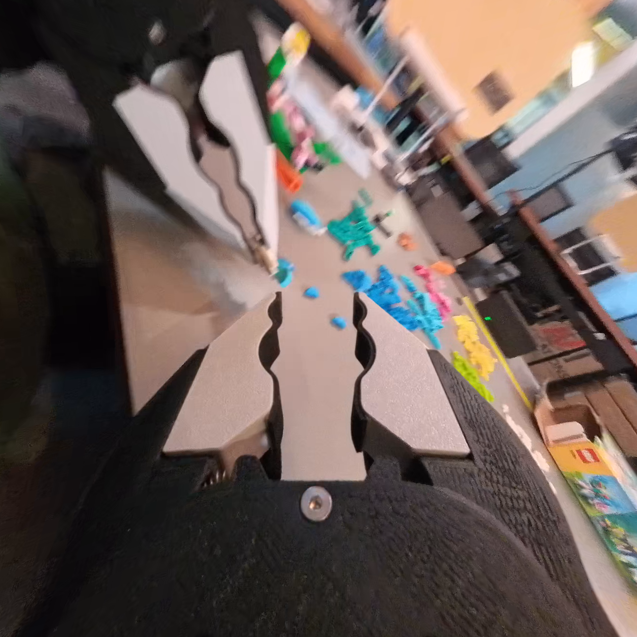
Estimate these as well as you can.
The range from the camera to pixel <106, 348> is 0.232 m.
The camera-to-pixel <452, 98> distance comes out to 0.547 m.
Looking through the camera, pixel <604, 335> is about 1.318 m away.
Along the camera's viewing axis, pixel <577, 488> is 0.415 m out.
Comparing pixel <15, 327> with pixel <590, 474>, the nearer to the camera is pixel <15, 327>.
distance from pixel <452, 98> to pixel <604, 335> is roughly 1.473 m
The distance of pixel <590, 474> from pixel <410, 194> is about 0.680 m.
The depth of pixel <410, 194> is 0.730 m.
